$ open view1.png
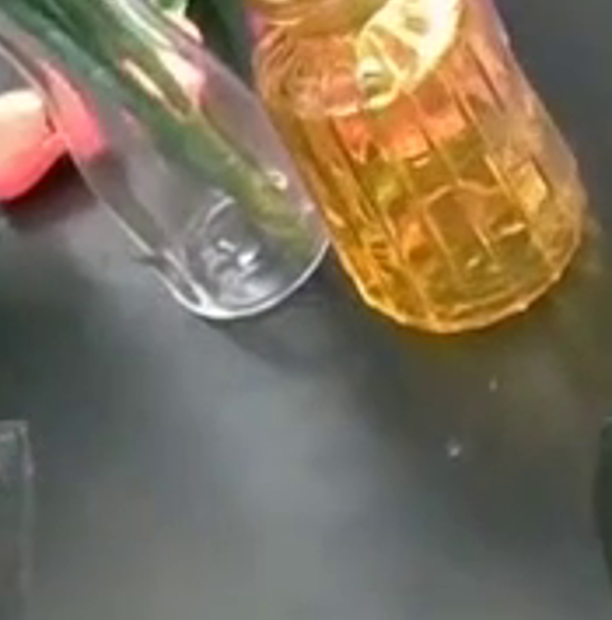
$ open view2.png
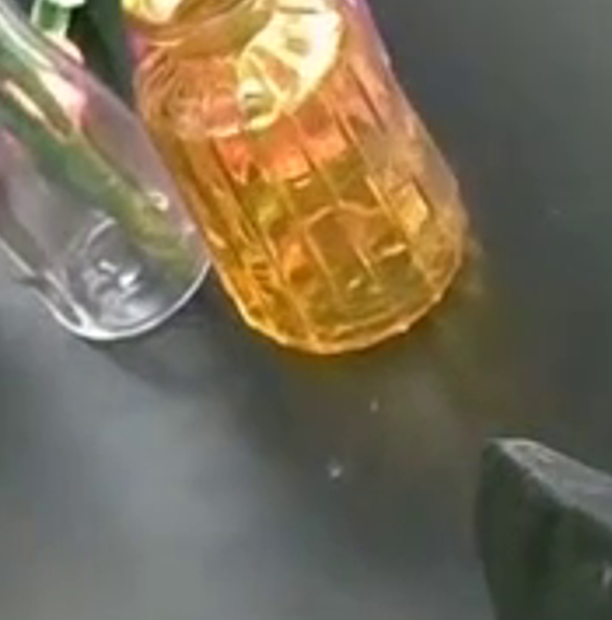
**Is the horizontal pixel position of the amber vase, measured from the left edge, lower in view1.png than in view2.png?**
no

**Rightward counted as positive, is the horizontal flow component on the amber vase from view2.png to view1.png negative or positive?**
positive

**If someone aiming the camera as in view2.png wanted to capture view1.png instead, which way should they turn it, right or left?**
left

